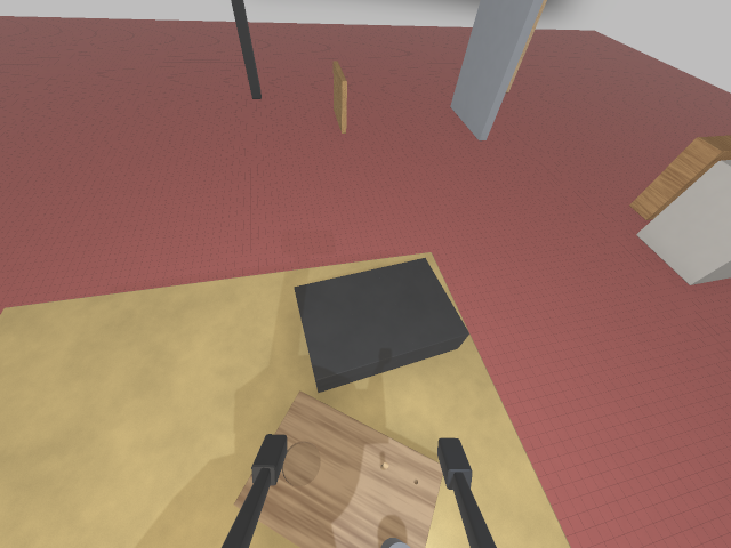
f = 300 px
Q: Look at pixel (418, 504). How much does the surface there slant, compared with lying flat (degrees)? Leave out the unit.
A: 0
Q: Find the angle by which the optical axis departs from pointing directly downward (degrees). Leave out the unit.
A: 37
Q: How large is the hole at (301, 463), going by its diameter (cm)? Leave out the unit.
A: 4
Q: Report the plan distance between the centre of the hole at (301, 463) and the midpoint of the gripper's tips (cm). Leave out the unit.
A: 5
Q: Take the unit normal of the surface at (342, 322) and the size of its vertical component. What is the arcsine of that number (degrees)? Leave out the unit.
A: 90
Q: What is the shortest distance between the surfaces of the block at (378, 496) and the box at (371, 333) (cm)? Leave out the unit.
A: 1
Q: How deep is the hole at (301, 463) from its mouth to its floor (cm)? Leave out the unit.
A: 1
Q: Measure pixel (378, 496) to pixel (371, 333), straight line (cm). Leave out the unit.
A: 15
